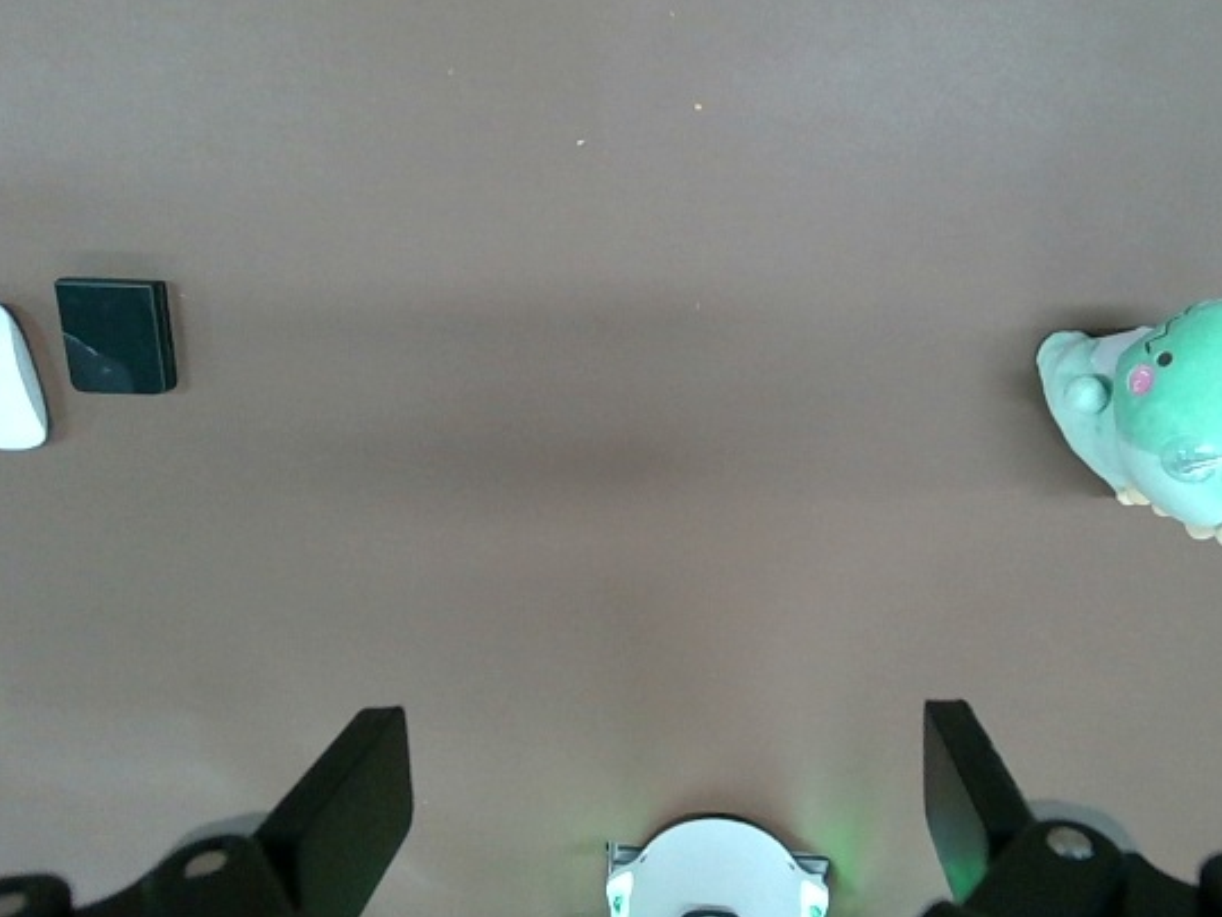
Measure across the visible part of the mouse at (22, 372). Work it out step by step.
Physical size ≈ 9.1 cm
Edge pixels: (22, 331), (22, 449)
Size in pixels = 449 - 331 = 118 px
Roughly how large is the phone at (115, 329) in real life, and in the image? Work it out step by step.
Physical size ≈ 8.4 cm
Edge pixels: (115, 279), (115, 392)
Size in pixels = 392 - 279 = 113 px
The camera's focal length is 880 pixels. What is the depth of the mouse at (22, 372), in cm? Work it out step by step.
Depth = focal length * physical size / size in pixels = 880 * 9.1 / 118 = 67.9 cm
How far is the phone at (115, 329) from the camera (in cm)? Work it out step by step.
Depth = focal length * physical size / size in pixels = 880 * 8.4 / 113 = 65.4 cm
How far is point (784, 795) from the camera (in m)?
0.731
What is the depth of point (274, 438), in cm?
66.7
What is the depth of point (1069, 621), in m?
0.676
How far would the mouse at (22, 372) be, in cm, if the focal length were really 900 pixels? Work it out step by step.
Depth = focal length * physical size / size in pixels = 900 * 9.1 / 118 = 69.4 cm
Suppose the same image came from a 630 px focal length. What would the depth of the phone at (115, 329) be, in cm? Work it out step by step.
Depth = focal length * physical size / size in pixels = 630 * 8.4 / 113 = 46.8 cm
